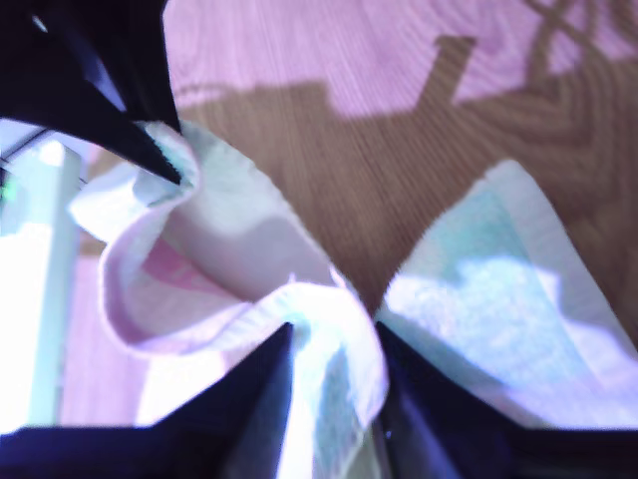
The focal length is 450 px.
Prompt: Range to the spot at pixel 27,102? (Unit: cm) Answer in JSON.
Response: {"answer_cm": 10.4}

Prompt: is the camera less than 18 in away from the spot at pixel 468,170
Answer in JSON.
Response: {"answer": true}

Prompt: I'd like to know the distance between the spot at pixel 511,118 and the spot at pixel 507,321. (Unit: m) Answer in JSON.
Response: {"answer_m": 0.089}

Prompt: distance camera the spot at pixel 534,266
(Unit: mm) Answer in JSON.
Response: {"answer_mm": 153}

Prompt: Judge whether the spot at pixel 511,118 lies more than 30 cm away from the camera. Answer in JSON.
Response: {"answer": false}

